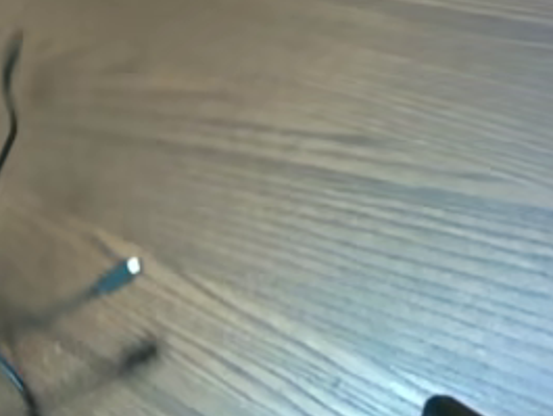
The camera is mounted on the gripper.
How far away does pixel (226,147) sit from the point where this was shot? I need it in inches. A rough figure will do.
Depth: 18 inches.
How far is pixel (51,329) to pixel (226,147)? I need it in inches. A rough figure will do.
About 7 inches, straight-line.
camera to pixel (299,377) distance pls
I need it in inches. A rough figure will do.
Its depth is about 16 inches.
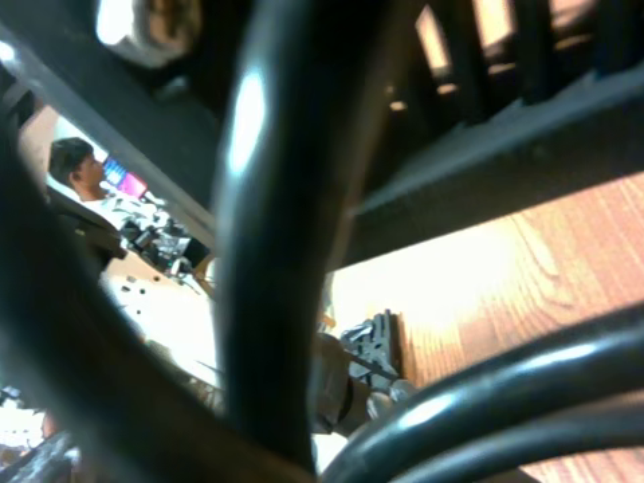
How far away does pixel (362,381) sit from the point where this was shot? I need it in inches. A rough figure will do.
Depth: 20 inches.
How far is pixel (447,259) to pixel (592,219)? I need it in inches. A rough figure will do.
About 7 inches, straight-line.
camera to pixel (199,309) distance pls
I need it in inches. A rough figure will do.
Its depth is about 15 inches.
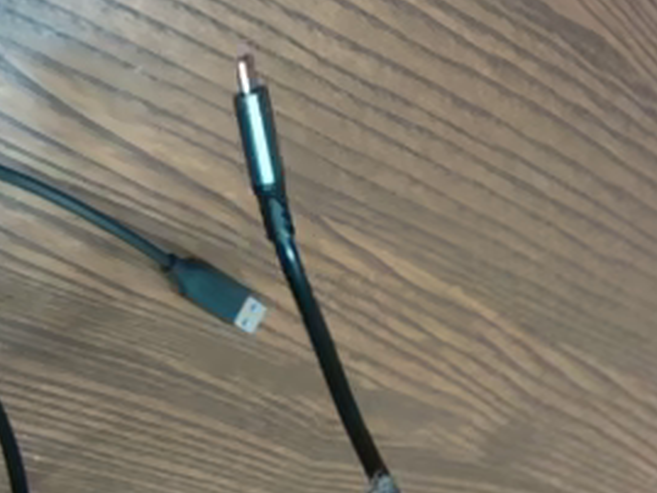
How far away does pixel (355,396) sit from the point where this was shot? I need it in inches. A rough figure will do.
Depth: 14 inches.
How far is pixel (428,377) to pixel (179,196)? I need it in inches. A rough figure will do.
About 6 inches, straight-line.
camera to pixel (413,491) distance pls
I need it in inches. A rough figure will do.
Its depth is about 15 inches.
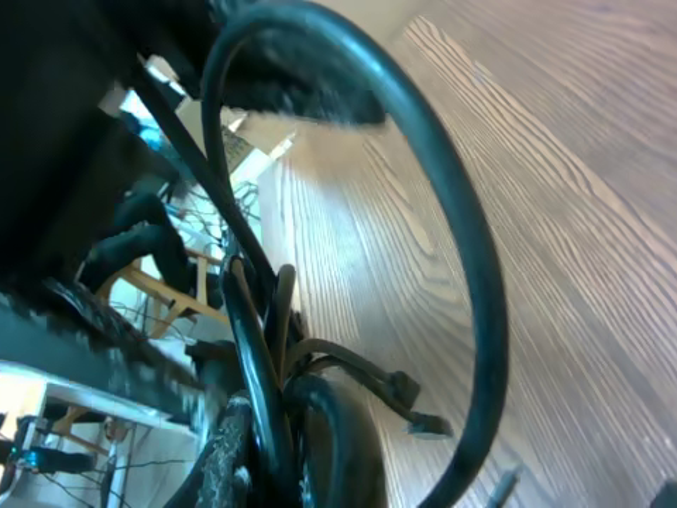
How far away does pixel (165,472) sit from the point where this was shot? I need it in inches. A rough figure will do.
Depth: 91 inches.
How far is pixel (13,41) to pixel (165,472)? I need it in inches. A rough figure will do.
About 104 inches, straight-line.
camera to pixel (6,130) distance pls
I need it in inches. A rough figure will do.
Its depth is about 4 inches.
